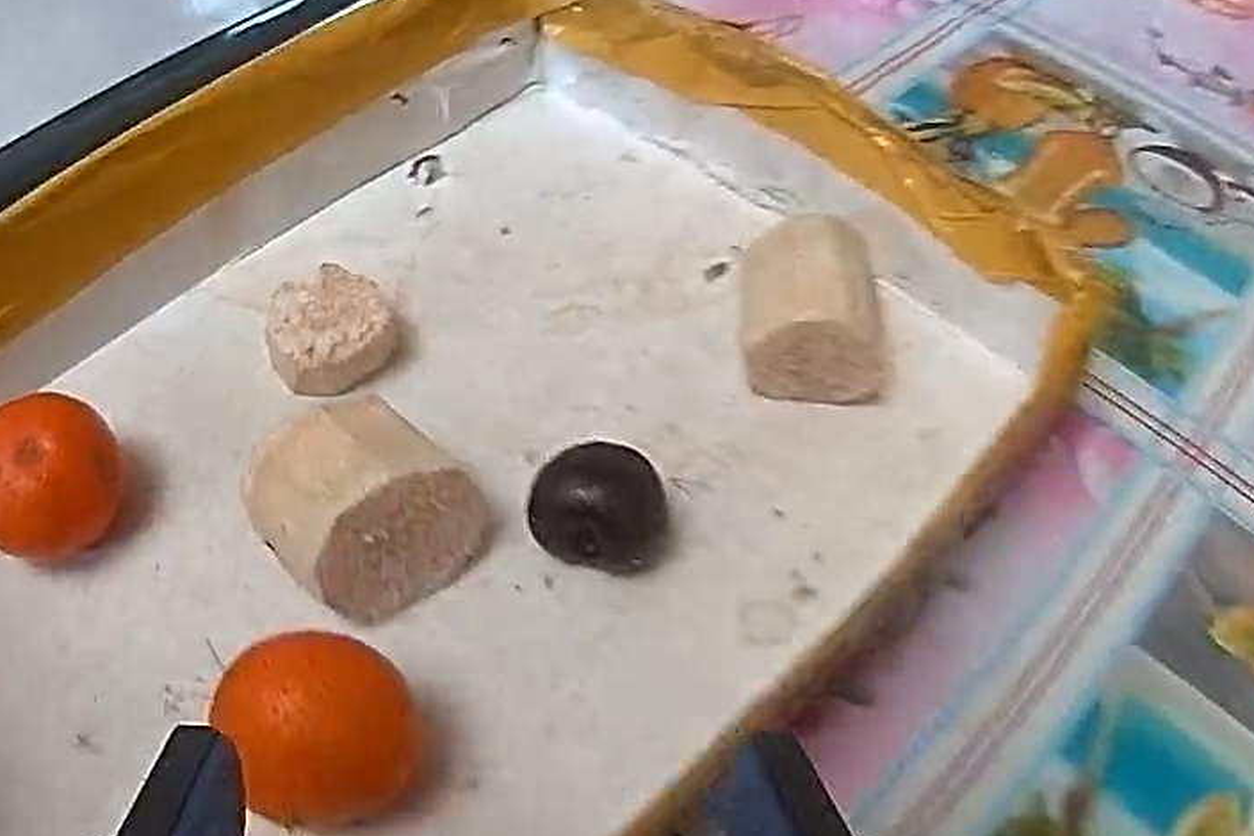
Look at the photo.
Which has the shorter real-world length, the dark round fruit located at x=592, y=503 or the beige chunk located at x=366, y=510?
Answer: the dark round fruit
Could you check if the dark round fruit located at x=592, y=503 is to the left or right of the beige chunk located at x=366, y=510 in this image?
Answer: right
